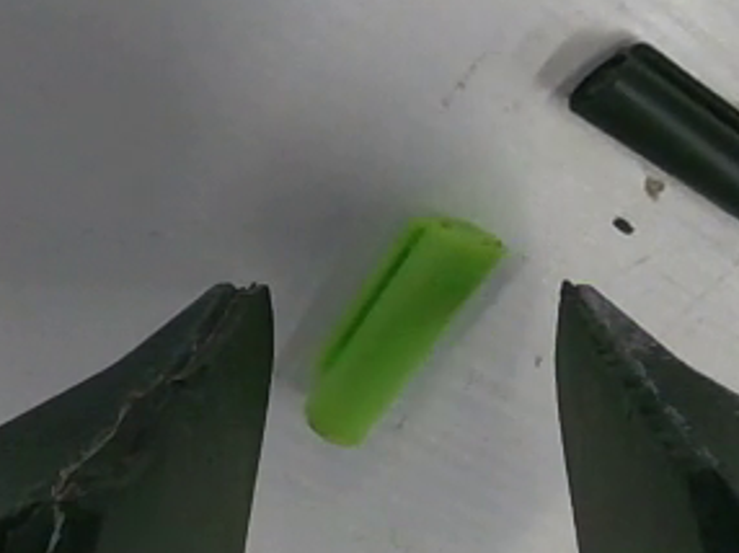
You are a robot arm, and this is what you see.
**Depth to the spot at pixel x=50, y=244, please.**
about 6.1 in

**Is it the spot at pixel x=388, y=399 or the spot at pixel x=432, y=47 that's farther from the camera?**
the spot at pixel x=388, y=399

**distance from camera to the spot at pixel x=342, y=187?**
about 6.1 in

**What is the distance between the spot at pixel x=388, y=399 and the spot at pixel x=19, y=484, measured point to point?**
about 3.7 in

